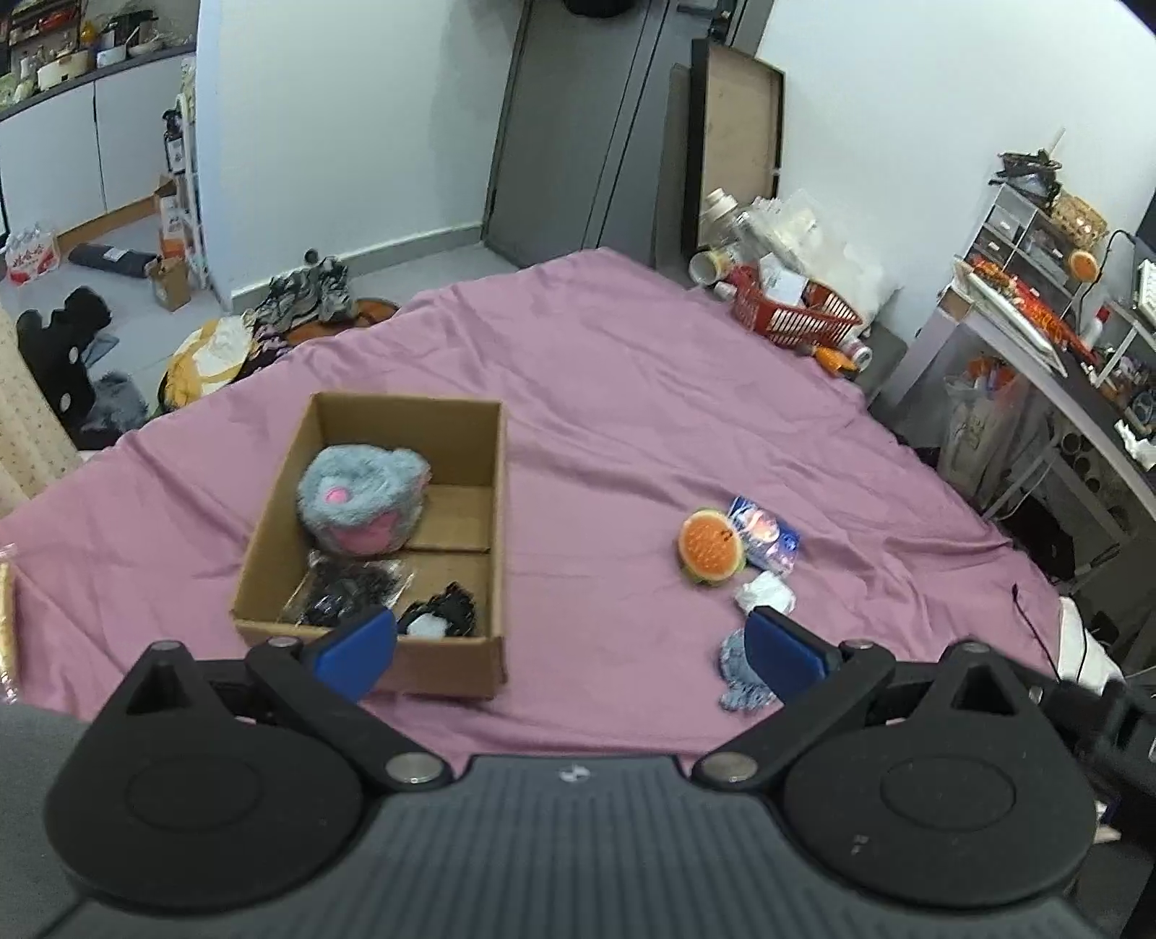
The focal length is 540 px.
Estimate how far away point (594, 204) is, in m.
1.388
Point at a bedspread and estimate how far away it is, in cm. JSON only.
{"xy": [644, 405], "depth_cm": 57.2}
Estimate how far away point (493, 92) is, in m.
1.331
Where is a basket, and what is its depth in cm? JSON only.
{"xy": [829, 318], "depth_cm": 71.8}
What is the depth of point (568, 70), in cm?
119.5
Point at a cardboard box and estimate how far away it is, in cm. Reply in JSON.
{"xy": [170, 275], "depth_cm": 113.4}
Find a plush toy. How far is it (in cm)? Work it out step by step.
Position in the image: (359, 493)
Opposite edges: (354, 556), (368, 445)
Span in pixels = √((368 - 354)² + (556 - 445)²) = 112 px
Actual span ≈ 8.0 cm
Depth = focal length × actual span / span in pixels = 540 × 8.0 / 112 = 38.6 cm
